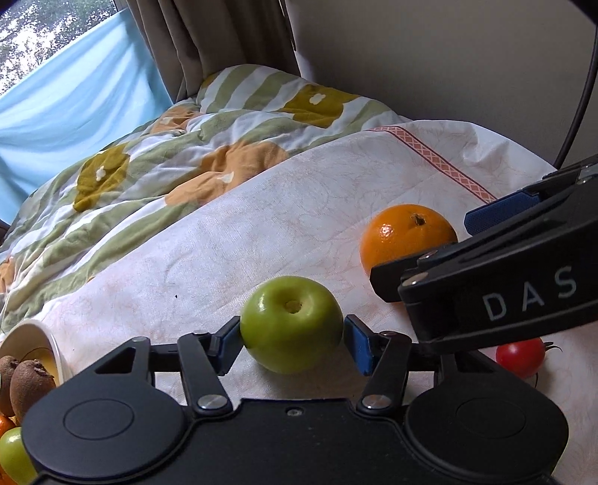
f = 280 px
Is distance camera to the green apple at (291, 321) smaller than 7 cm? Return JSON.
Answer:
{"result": false}
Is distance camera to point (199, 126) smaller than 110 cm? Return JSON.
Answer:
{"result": true}
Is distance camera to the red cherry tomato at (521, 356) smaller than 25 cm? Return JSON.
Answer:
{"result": true}
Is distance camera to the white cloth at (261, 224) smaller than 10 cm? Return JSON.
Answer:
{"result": false}
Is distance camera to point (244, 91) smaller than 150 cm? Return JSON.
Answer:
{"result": true}
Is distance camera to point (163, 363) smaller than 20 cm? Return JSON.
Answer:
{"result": true}
